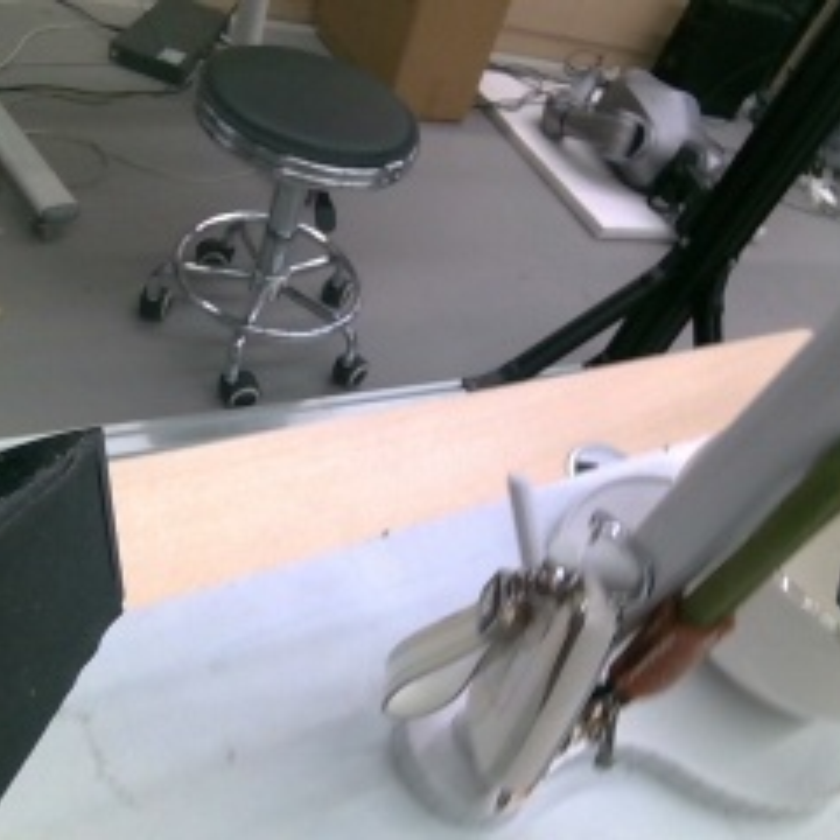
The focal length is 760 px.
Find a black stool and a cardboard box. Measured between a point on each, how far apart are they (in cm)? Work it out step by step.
Black stool: at (295, 113), depth: about 100.8 cm
Cardboard box: at (421, 43), depth: about 200.0 cm
Difference across the image: about 61.8 cm
Depth difference = 200.0 - 100.8 = 99.2 cm
Straight-line distance = sqrt(difference across the image^2 + depth difference^2) = sqrt(61.8^2 + 99.2^2) = 116.9 cm
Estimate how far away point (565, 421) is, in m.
0.47
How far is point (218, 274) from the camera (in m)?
1.27
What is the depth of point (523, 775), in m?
0.21
